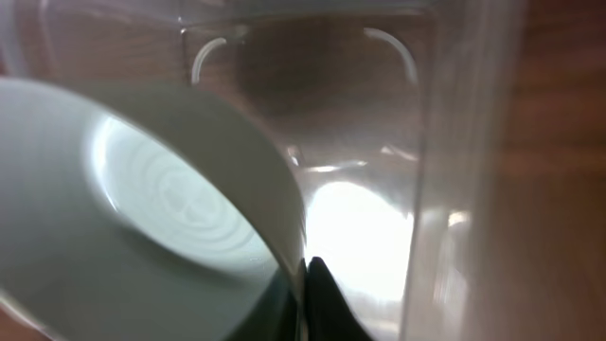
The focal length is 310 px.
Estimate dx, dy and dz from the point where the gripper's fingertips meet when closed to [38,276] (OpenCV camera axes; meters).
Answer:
(-0.103, 0.007, 0.025)

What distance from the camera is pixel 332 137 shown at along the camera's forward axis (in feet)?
0.632

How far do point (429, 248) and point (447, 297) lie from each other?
38 mm

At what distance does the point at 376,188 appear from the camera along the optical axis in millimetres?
193

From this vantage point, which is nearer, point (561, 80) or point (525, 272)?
point (561, 80)

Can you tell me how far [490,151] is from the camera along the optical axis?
167 mm

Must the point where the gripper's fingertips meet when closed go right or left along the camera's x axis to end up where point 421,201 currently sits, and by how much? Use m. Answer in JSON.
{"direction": "right", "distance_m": 0.074}

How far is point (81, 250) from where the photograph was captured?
13.2 centimetres

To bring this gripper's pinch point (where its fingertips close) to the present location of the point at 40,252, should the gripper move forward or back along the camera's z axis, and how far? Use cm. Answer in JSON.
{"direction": "forward", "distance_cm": 2.7}

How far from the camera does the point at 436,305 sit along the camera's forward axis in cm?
20.5

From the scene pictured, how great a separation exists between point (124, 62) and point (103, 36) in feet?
0.079

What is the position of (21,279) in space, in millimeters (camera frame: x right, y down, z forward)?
(-107, 42, 116)

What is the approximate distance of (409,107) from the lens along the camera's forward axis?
17.3 centimetres

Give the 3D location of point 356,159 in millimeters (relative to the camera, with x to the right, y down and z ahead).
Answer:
(35, -6, 192)

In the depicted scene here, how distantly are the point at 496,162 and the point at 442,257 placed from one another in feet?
0.221

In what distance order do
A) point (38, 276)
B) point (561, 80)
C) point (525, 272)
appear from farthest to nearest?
point (525, 272) → point (561, 80) → point (38, 276)

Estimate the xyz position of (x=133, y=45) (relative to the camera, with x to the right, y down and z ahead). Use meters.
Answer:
(-0.120, -0.089, 0.220)

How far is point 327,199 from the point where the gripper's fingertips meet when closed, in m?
0.115

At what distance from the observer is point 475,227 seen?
182 millimetres

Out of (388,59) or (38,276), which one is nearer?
(38,276)

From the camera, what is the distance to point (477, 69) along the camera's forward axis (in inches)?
6.18

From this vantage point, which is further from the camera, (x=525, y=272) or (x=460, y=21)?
(x=525, y=272)

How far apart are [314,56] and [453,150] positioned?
9.6 centimetres

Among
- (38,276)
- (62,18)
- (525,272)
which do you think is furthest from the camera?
(62,18)

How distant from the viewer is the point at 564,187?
0.160 metres

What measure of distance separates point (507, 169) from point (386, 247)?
0.279 feet

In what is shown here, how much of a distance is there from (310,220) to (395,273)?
0.068 metres
